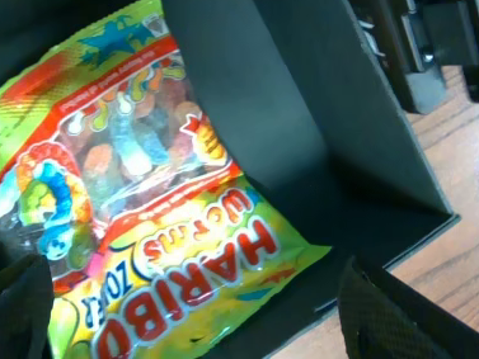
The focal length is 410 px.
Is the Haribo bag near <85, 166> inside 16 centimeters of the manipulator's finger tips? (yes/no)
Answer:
yes
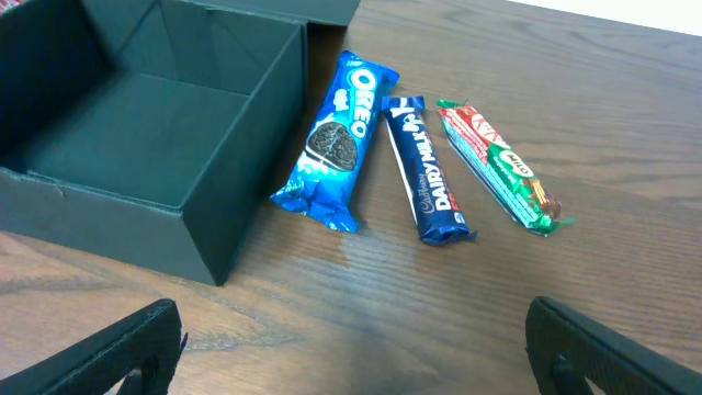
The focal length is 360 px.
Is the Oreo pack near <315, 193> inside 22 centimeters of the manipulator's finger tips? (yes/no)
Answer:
yes
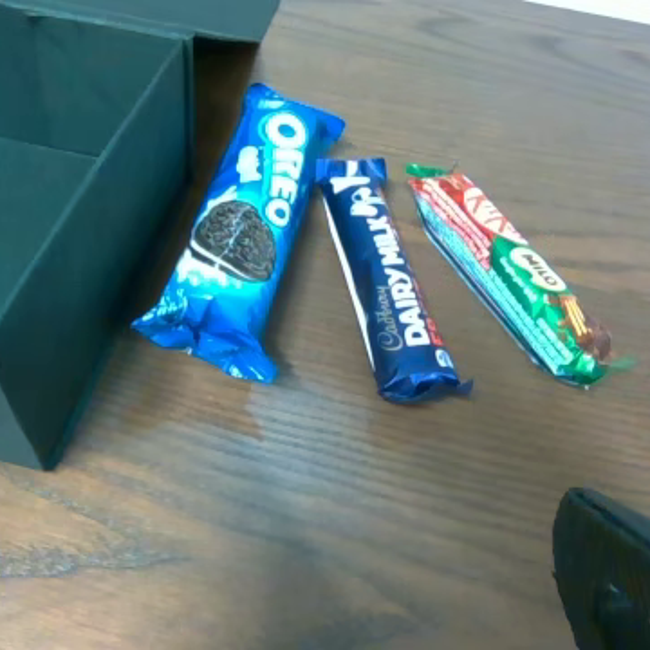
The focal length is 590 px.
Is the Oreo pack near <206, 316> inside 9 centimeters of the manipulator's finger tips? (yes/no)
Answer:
no
